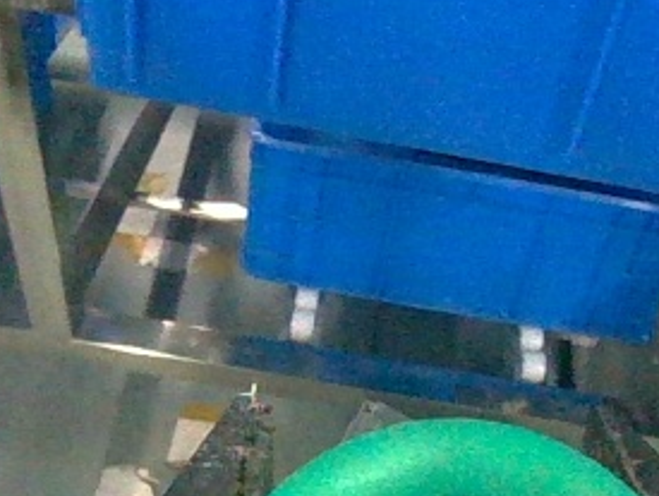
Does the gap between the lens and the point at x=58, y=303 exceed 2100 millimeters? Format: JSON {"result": false}
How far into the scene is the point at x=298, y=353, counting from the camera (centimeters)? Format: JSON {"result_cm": 89.9}
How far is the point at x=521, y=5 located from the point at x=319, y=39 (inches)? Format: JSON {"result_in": 3.4}
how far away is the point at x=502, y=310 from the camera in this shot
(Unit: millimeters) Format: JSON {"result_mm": 945}
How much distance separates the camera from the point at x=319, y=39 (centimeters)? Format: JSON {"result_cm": 40.8}
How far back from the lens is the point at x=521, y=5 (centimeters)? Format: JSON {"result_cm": 38.5}
